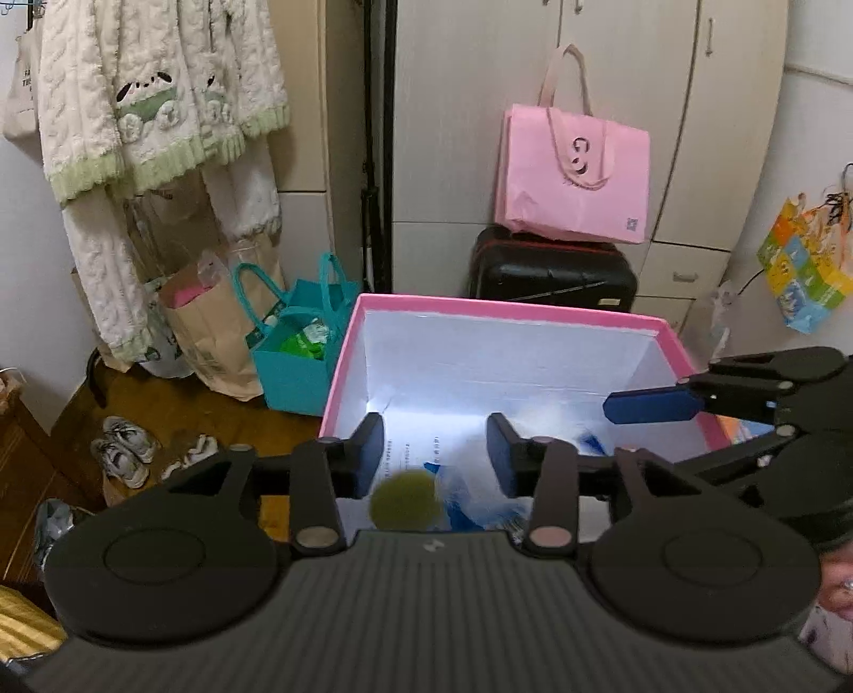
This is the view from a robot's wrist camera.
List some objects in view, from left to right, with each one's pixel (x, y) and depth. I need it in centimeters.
- brown paper bag: [108, 359], 95.1 cm
- gray shoe: [117, 460], 80.5 cm
- gray shoe: [142, 444], 88.1 cm
- brown paper bag: [210, 330], 79.5 cm
- clear plastic bag: [211, 269], 84.7 cm
- colorful gift bag: [292, 383], 81.5 cm
- pink and white box: [434, 369], 27.3 cm
- black suitcase: [505, 265], 77.3 cm
- pink tote bag: [562, 176], 73.1 cm
- white wardrobe: [703, 77], 64.6 cm

